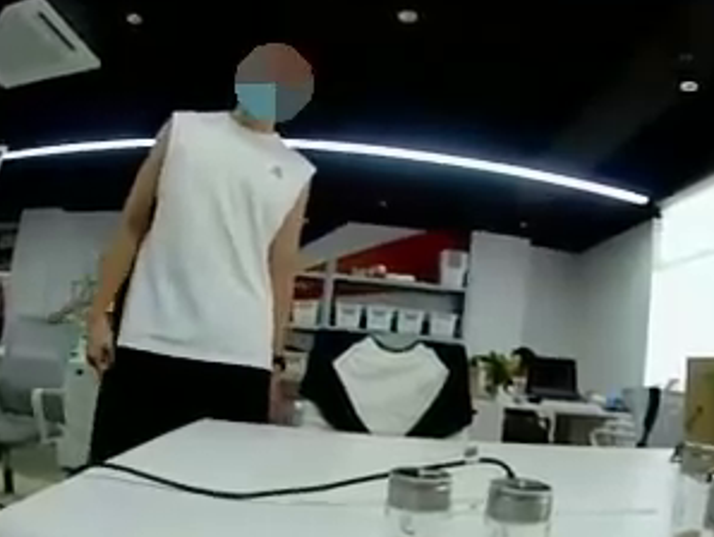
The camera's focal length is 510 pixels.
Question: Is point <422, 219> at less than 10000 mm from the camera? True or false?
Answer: true

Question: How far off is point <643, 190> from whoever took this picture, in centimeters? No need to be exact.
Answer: 394 cm

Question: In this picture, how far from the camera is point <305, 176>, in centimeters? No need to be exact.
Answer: 136 cm

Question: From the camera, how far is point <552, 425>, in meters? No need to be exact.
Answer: 3.52 m

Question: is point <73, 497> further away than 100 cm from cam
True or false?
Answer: false

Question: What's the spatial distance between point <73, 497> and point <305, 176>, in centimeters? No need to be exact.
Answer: 105 cm

